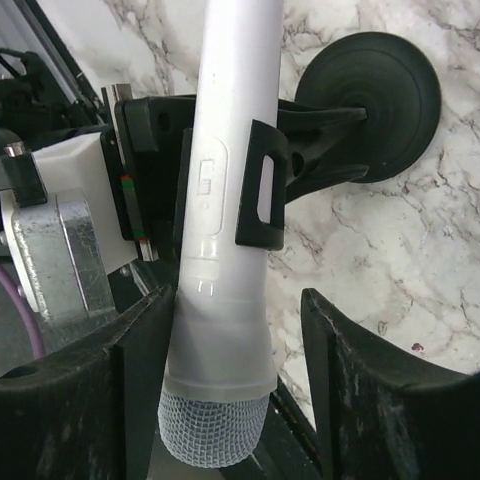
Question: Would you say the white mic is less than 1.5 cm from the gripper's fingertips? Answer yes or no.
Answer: No

